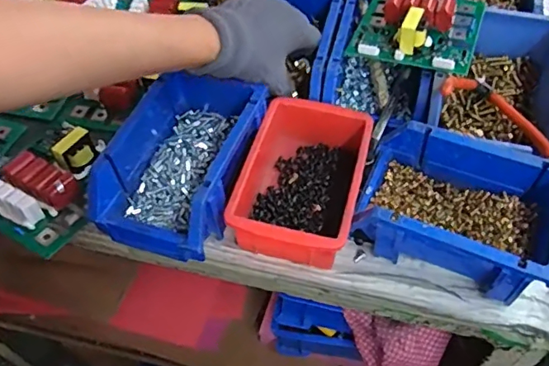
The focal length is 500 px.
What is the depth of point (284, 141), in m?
0.420
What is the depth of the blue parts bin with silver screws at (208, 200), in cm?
44.3
